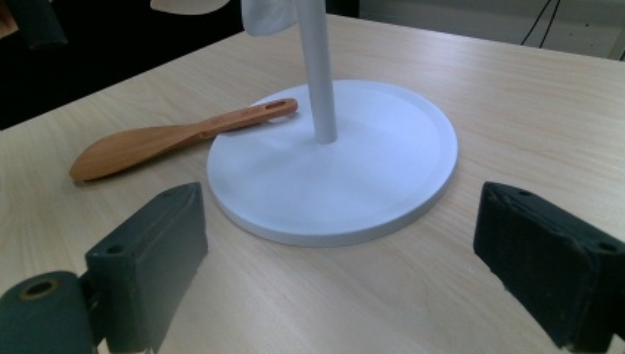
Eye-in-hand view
Q: Where along the depth axis is the surface at 391,185, counting from the camera? Tell me briefly.
A: The depth is 8.9 in.
Q: Where along the depth axis is the surface at 285,182, counting from the camera? Tell me briefly.
A: The depth is 9.5 in.
Q: Where along the depth axis is the surface at 133,320, counting from the camera? Tell me briefly.
A: The depth is 2.4 in.
Q: Where along the depth axis is the surface at 578,285, counting from the camera? Tell me briefly.
A: The depth is 2.5 in.
Q: Where along the depth axis is the surface at 183,217, counting from the camera? Tell me briefly.
A: The depth is 3.0 in.
Q: Where along the depth axis is the surface at 482,154, counting from the camera? Tell me briefly.
A: The depth is 9.9 in.
Q: How far is the surface at 459,164 from me, looking through this camera? Tell me briefly.
A: It's 9.7 in away.
